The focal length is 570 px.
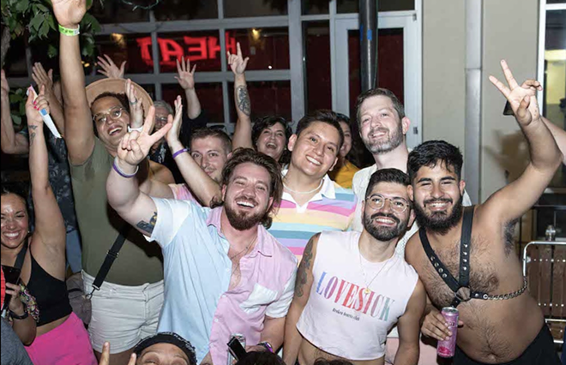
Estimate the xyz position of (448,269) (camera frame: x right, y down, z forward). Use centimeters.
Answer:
(97, 51, 337)

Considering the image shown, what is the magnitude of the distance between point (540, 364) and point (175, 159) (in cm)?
250

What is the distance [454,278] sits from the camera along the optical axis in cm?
336

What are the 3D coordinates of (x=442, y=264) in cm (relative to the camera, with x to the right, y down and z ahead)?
(94, 48, 338)

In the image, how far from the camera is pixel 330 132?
378 cm

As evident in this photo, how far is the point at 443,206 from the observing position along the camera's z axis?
128 inches

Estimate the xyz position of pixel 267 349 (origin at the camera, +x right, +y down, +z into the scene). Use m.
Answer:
(-0.08, 0.87, 3.00)

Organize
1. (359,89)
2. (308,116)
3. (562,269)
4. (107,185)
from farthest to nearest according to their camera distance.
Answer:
(359,89), (562,269), (308,116), (107,185)

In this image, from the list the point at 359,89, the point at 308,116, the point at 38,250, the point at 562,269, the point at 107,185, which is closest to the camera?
the point at 107,185

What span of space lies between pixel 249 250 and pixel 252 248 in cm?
3

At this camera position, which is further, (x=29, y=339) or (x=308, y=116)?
(x=308, y=116)

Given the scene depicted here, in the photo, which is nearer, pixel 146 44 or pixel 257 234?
pixel 257 234

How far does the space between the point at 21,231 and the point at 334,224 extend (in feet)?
5.98

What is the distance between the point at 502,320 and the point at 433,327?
1.43 ft

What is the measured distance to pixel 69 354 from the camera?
11.0 ft

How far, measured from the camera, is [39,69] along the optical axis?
4.57m

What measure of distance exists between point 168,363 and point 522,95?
213cm

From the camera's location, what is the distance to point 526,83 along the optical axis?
116 inches

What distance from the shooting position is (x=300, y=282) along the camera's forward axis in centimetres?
330

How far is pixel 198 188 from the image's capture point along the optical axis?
347cm

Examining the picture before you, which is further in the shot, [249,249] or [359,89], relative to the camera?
[359,89]

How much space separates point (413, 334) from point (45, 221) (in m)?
2.14

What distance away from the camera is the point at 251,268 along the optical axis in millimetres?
3051
